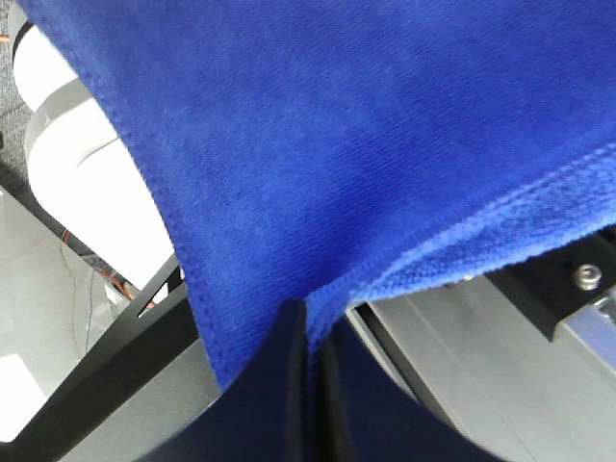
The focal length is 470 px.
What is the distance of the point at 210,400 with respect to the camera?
0.285 metres

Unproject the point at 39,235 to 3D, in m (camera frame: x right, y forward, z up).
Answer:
(-0.538, 0.970, -0.051)

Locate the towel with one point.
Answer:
(385,144)

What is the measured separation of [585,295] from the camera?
20.2 cm

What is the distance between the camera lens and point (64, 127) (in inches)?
14.15

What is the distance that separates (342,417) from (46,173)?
373 millimetres

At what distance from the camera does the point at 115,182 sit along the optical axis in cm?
39.9

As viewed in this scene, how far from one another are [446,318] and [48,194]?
0.320 metres

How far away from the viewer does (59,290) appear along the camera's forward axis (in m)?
0.931

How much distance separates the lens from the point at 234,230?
134 mm

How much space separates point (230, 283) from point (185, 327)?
14.4 cm

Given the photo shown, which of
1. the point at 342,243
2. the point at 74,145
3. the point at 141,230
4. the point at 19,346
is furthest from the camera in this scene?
the point at 19,346

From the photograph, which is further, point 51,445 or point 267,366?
point 51,445

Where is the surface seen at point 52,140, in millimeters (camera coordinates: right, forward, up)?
(-191, 361, 53)

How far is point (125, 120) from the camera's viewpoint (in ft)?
0.512

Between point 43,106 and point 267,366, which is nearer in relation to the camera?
point 267,366

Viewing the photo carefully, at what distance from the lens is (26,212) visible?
0.975 m

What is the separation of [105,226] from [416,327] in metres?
0.281
